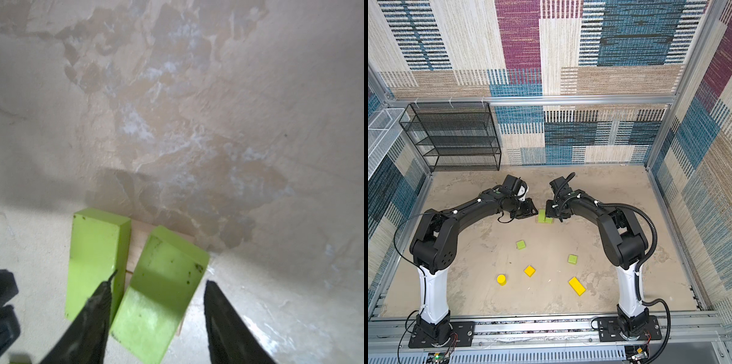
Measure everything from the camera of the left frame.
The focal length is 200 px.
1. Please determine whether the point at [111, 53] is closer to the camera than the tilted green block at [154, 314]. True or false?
false
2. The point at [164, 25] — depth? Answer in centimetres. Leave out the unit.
11.9
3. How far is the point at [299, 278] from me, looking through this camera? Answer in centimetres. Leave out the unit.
11.3
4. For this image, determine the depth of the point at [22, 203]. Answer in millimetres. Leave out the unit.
153
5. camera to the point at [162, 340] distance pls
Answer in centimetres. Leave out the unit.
10.0
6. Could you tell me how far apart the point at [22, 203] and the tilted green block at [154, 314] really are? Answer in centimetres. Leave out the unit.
13.6
